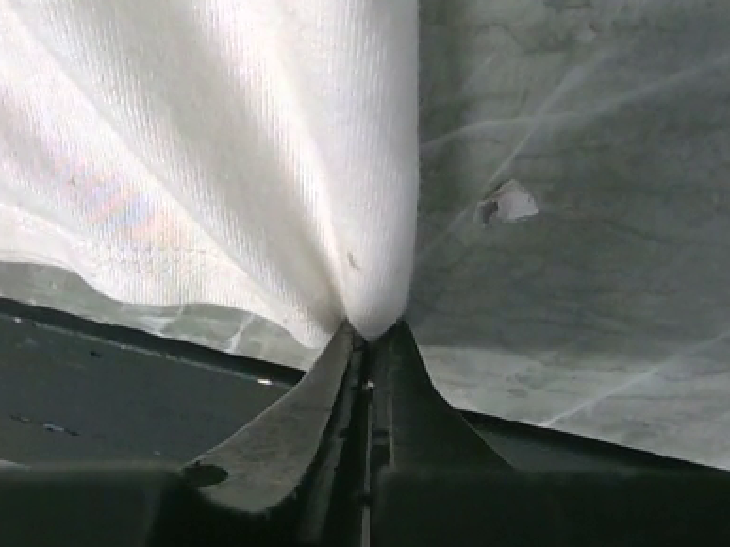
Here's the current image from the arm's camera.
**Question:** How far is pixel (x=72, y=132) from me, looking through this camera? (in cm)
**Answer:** 12.1 cm.

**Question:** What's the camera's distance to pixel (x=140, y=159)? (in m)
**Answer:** 0.118 m.

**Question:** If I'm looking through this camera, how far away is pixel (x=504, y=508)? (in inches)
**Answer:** 1.3 in.

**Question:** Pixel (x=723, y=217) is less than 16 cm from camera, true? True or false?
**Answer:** True.

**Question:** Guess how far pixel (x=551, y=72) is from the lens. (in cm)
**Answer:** 9.2 cm.

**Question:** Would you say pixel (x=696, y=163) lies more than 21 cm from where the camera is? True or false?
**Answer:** False.

